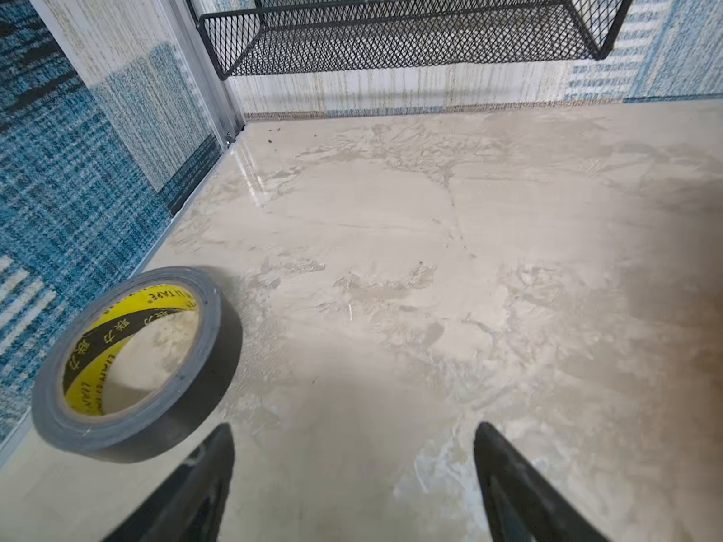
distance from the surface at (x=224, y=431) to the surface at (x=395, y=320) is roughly 5 in
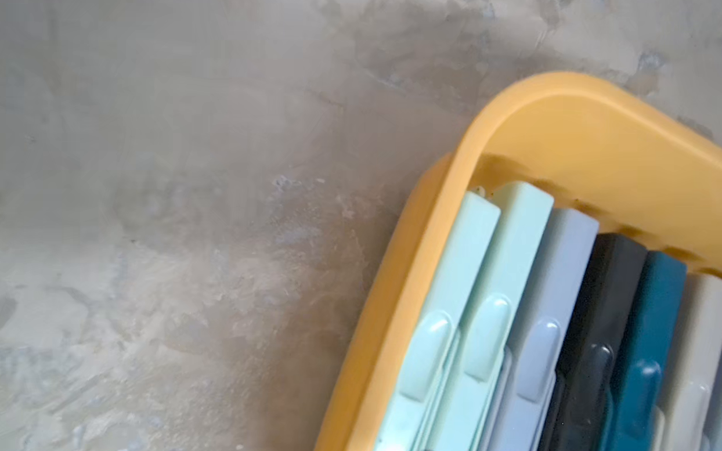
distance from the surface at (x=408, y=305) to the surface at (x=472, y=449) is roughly 3 in
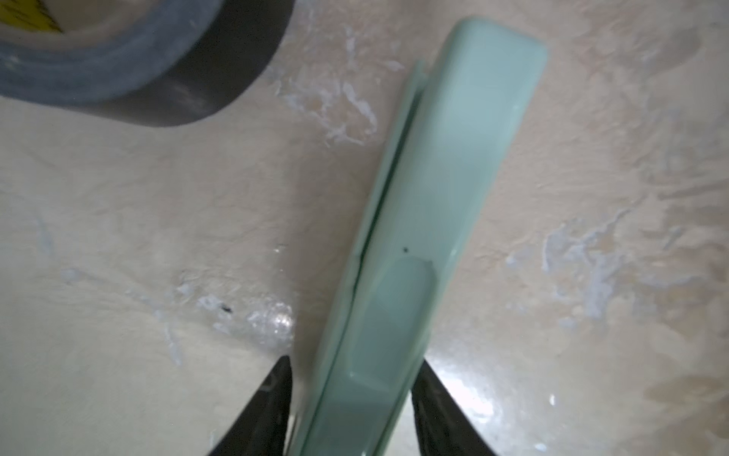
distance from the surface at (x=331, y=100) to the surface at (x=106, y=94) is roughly 2 in
